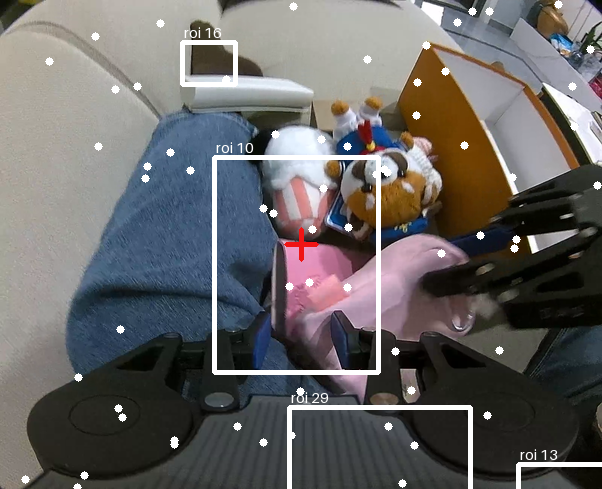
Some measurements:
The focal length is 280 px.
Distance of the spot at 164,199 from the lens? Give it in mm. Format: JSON {"estimate_mm": 184}
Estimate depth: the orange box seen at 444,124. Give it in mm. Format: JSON {"estimate_mm": 255}
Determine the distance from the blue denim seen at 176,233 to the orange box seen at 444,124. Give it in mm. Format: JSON {"estimate_mm": 283}
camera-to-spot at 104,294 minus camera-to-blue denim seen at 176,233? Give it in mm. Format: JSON {"estimate_mm": -41}
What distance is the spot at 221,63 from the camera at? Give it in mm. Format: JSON {"estimate_mm": 369}
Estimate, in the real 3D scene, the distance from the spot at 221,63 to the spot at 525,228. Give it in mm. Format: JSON {"estimate_mm": 463}
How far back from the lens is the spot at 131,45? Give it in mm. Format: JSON {"estimate_mm": 250}
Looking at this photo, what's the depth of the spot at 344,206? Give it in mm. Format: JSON {"estimate_mm": 236}
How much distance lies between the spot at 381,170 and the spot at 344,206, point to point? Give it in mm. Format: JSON {"estimate_mm": 54}
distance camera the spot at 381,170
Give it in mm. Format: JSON {"estimate_mm": 191}
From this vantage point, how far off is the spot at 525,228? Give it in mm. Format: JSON {"estimate_mm": 124}
